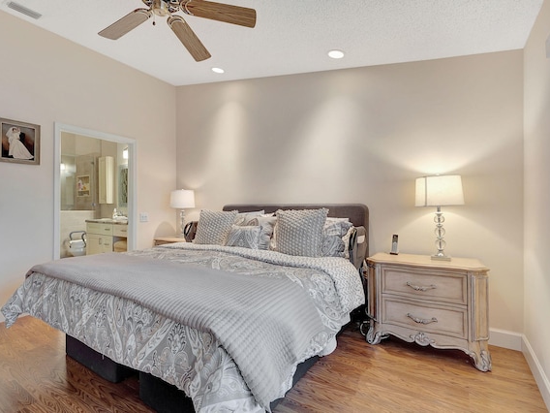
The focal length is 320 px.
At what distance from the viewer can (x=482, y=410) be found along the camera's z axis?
1.86 meters

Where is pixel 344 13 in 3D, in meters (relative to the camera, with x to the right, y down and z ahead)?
(0.54, -1.51, 2.53)

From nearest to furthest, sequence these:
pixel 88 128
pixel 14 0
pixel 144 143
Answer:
pixel 14 0
pixel 88 128
pixel 144 143

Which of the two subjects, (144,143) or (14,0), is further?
(144,143)

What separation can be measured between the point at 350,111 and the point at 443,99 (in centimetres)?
87

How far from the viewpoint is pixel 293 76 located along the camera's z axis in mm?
3743

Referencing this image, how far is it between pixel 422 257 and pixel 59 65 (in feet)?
13.3

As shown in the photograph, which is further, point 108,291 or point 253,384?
point 108,291

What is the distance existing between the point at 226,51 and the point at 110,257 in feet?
7.46

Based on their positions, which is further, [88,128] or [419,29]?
[88,128]

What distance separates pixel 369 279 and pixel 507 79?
6.89 ft

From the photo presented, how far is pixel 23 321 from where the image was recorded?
3.02 metres

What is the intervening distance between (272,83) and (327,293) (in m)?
2.70

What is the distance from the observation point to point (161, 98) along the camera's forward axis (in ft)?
14.4

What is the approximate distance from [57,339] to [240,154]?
2.66 metres

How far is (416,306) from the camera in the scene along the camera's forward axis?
256 centimetres

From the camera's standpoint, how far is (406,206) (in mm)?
3177

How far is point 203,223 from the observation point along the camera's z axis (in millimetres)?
3398

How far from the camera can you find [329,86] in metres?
3.54

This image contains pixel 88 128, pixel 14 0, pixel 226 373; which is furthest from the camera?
pixel 88 128

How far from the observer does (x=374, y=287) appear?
2738 mm

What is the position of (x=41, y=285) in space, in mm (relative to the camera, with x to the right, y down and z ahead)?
(-1660, 560, 2241)

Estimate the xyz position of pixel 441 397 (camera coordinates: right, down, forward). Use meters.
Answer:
(1.01, 1.16, 1.98)
